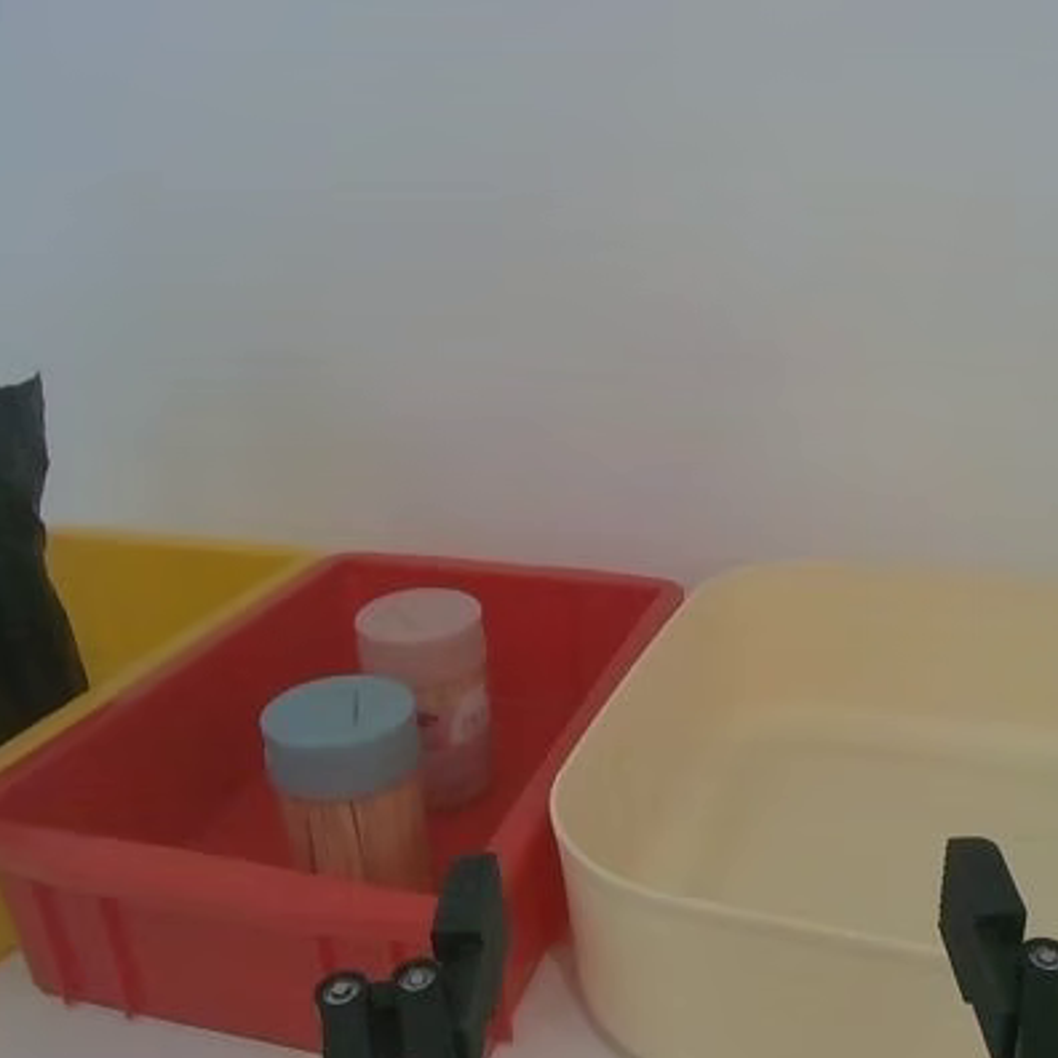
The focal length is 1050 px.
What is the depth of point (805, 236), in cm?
44.9
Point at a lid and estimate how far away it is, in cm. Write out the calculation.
Position in the image: (337, 733)
Edge pixels: (266, 749), (414, 726)
Apparent span = √((414 - 266)² + (749 - 726)²) = 150 px
True span ≈ 4.5 cm
Depth = focal length · true span / apparent span = 1050 · 4.5 / 150 = 31.5 cm
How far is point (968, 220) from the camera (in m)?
0.427
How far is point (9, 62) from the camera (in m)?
0.500
